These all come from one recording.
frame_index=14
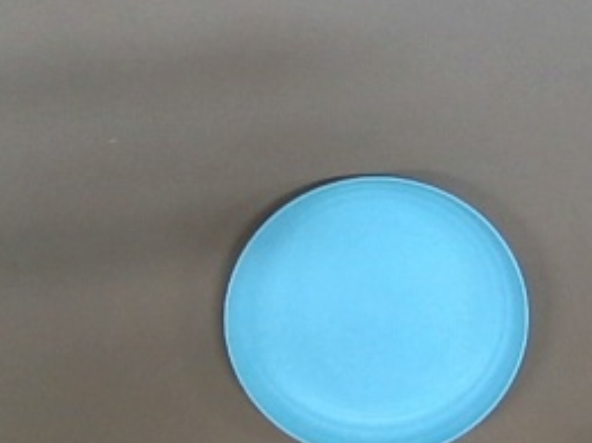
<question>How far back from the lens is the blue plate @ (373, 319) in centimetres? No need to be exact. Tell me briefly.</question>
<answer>59 centimeters from the camera.</answer>
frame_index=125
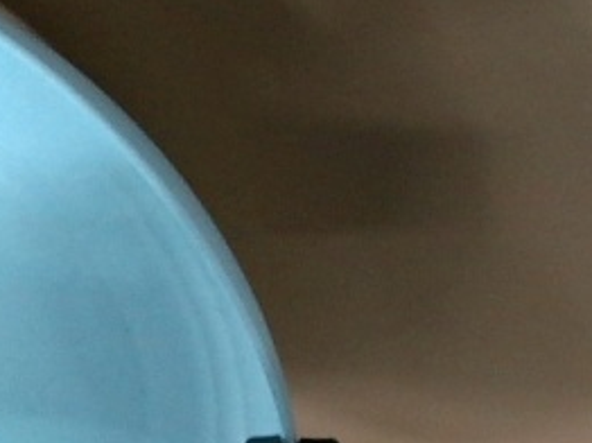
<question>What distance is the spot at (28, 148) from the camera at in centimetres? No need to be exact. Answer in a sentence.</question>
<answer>Its depth is about 18 centimeters.</answer>
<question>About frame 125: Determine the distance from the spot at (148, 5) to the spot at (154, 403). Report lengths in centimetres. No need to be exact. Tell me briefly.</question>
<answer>About 10 centimeters.</answer>
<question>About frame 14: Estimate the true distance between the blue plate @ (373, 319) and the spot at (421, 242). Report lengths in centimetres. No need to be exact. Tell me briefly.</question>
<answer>Best guess: 6 centimeters.</answer>
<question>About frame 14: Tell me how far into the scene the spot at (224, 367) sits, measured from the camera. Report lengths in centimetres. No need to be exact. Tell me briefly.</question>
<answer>61 centimeters from the camera.</answer>
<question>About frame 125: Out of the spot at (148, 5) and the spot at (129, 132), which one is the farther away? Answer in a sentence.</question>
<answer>That would be the spot at (148, 5).</answer>
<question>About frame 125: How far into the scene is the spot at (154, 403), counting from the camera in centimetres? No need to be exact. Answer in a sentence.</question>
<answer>The camera is 20 centimeters from the spot at (154, 403).</answer>
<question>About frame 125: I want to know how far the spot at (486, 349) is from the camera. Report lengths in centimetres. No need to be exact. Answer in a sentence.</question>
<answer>It's 25 centimeters away.</answer>
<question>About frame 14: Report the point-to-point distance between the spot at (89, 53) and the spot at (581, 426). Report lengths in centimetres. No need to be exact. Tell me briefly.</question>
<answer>~42 centimeters</answer>
